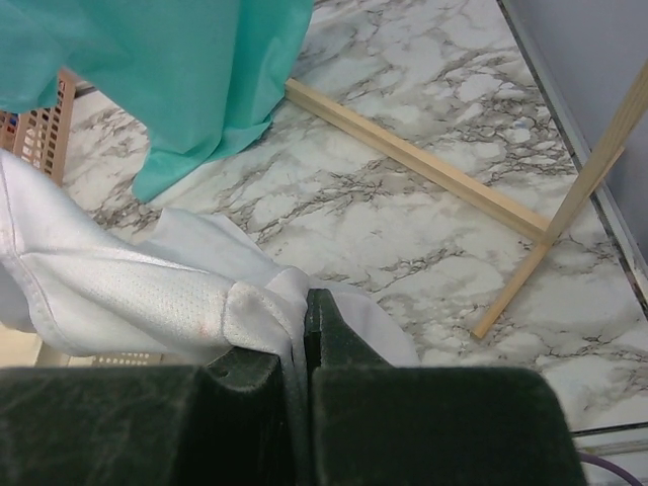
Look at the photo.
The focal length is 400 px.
depth at the spot at pixel (608, 95):
45.2 cm
depth at the spot at pixel (417, 228):
50.0 cm
depth at the spot at pixel (525, 97):
52.1 cm
depth at the spot at pixel (356, 177):
54.8 cm
depth at the spot at pixel (341, 126):
57.1 cm
depth at the spot at pixel (467, 316):
44.7 cm
